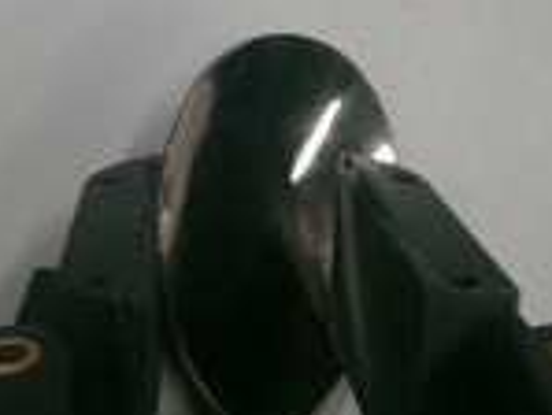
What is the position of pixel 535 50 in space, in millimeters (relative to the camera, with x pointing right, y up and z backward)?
(43, 26, -139)

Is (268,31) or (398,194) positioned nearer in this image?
(398,194)

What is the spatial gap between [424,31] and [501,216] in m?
0.034

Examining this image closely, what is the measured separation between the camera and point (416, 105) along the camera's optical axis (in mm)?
131

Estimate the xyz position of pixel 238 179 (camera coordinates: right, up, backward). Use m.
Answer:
(-0.005, 0.003, -0.094)

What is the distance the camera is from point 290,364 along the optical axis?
8.7cm

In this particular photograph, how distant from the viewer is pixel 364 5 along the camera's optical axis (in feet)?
0.449

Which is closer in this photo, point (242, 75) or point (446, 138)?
point (242, 75)

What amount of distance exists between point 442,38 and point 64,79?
63mm

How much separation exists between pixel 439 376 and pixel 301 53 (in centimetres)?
4.8

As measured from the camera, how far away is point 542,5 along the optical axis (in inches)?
5.63

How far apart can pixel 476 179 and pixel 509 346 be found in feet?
0.197

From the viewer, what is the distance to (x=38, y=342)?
0.219ft

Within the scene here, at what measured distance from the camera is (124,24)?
0.128 m

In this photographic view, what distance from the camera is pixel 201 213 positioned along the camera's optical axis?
9.2 cm

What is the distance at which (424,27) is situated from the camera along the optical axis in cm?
13.7

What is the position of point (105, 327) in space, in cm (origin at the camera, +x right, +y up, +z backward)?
(-1.5, -1.0, -6.9)

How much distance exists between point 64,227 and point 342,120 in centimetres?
4.2

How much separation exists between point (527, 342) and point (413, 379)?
0.010 meters

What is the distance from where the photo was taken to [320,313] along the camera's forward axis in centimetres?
8.9
